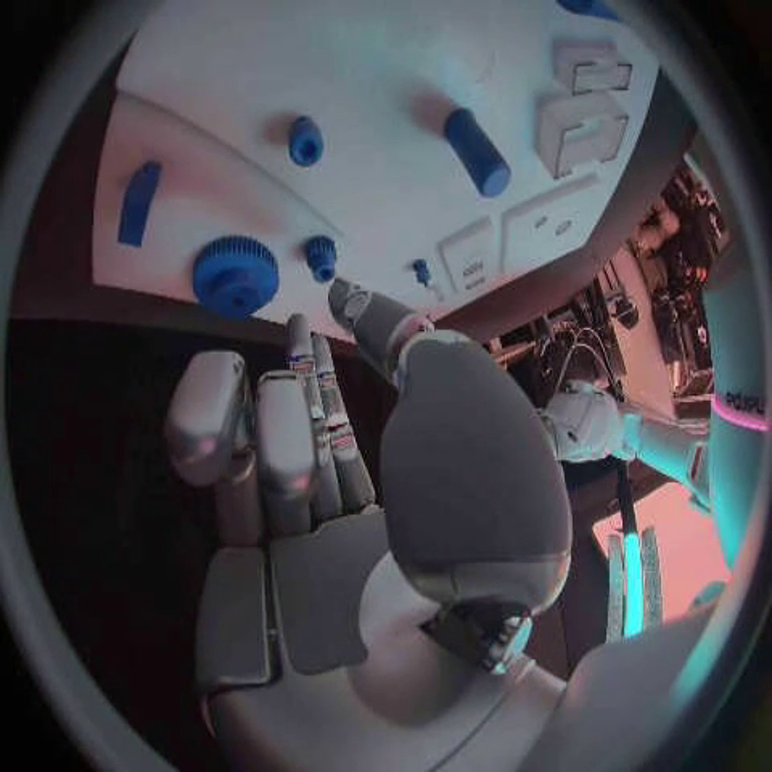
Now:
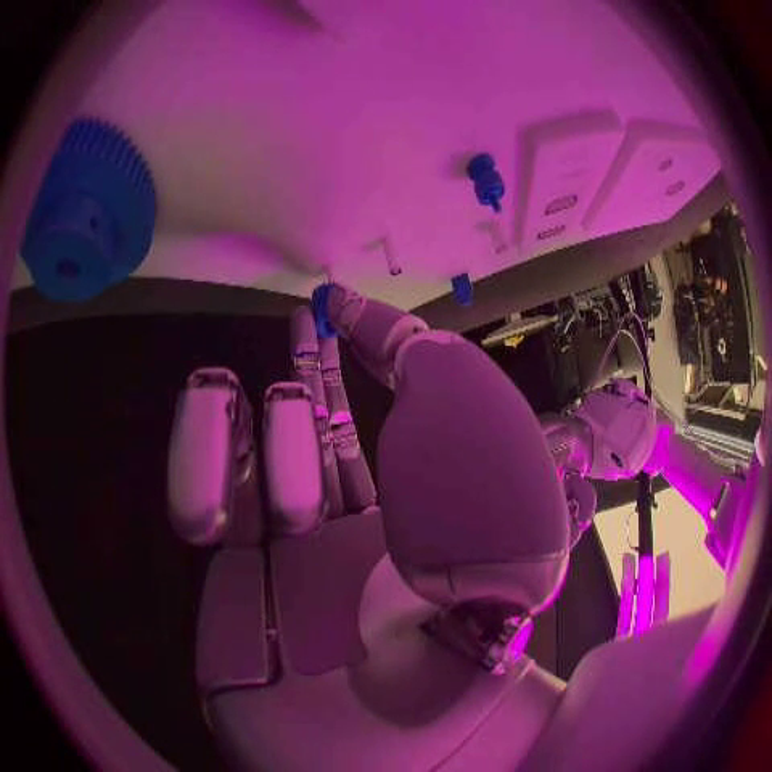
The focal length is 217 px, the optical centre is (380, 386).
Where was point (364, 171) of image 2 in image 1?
[362, 276]
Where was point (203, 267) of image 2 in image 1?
[275, 318]
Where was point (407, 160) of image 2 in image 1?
[381, 270]
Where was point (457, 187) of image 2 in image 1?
[408, 275]
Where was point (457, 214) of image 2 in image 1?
[411, 286]
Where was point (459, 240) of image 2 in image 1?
[416, 298]
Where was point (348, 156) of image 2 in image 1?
[355, 272]
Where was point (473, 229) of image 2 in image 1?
[423, 291]
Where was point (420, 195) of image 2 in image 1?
[389, 282]
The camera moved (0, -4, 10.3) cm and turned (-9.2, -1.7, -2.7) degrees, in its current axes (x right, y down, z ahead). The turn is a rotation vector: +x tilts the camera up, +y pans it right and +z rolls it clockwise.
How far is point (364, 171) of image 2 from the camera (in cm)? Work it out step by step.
Same point in image 1: (362, 276)
Lens distortion: too large to triangulate
Estimated depth: about 7.4 cm
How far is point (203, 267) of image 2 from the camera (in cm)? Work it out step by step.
Same point in image 1: (275, 318)
Lens distortion: too large to triangulate
Estimated depth: about 8.8 cm
